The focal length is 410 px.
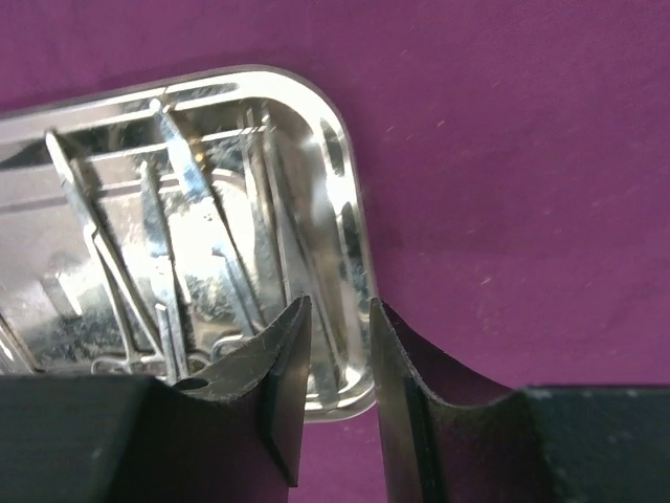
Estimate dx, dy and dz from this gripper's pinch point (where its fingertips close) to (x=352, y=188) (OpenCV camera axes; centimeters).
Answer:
(0.5, -4.4, 0.8)

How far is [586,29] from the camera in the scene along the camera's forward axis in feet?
0.435

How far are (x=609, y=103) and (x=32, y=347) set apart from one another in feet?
0.934

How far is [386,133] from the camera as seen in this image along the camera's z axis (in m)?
0.153

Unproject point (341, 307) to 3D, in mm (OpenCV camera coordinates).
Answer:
(-1, 22, 184)

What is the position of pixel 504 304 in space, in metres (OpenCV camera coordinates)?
(0.071, 0.020, 0.181)

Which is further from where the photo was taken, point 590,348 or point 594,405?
point 590,348

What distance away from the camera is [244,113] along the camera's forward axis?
0.152 metres

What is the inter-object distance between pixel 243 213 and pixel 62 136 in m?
0.077

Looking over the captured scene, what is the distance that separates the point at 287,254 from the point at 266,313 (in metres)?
0.034

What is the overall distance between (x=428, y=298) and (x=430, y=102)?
0.082 meters

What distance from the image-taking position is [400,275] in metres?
0.179

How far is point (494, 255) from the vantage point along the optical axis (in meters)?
0.171

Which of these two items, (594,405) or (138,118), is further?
(138,118)

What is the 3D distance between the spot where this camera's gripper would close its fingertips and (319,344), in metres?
0.051

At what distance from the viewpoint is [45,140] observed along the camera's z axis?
163 mm

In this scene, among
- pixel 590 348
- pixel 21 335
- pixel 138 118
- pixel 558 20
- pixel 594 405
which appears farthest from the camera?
pixel 21 335

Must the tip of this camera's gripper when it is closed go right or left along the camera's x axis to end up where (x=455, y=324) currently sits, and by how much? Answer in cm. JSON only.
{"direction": "right", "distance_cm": 5.3}

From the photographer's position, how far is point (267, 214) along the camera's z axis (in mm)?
169

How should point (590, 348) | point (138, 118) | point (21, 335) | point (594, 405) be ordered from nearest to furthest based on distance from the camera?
point (594, 405) → point (138, 118) → point (590, 348) → point (21, 335)

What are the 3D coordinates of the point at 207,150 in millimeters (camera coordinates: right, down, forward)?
(-53, -42, 160)

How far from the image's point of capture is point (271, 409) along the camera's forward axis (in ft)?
0.235

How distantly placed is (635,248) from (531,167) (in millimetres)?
57

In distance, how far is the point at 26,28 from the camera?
0.148 m

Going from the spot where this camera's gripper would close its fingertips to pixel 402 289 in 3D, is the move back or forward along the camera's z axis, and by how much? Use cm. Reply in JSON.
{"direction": "forward", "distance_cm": 3.3}

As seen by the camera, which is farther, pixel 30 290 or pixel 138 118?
pixel 30 290

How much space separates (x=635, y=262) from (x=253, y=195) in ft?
0.519
